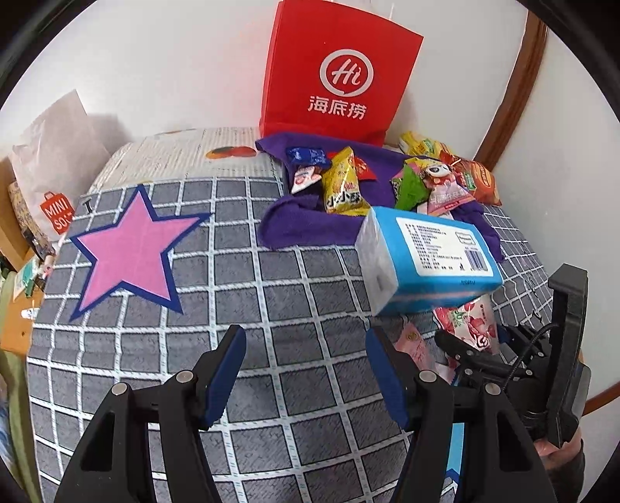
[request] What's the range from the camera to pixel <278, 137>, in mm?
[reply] 314 millimetres
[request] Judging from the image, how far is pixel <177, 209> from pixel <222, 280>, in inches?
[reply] 4.5 inches
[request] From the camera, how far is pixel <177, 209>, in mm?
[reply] 240 millimetres
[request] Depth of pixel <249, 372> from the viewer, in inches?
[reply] 6.3 inches
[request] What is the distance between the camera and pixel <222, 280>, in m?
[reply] 0.201 metres
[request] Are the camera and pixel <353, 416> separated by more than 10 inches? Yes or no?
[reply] no
